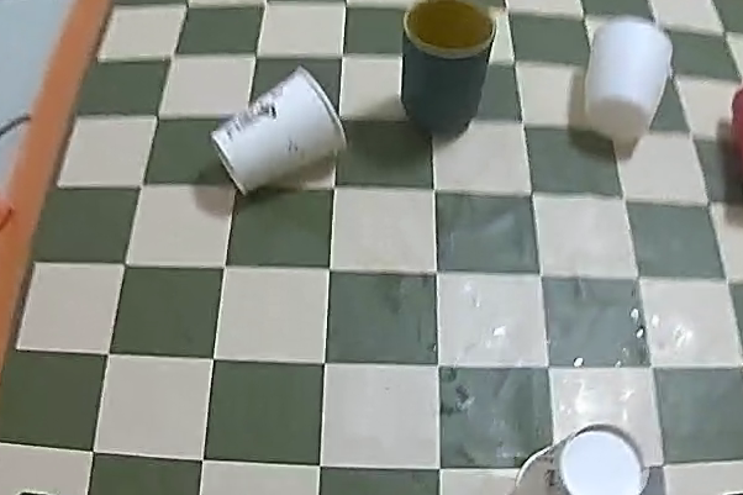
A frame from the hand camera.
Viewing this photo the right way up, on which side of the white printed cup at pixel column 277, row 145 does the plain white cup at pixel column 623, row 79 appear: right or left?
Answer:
right
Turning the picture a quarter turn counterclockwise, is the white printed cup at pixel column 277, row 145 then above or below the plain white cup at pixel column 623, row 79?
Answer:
below
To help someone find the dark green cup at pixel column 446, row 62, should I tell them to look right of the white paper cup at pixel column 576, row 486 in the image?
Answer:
no
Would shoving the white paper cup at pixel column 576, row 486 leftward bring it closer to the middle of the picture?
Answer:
yes
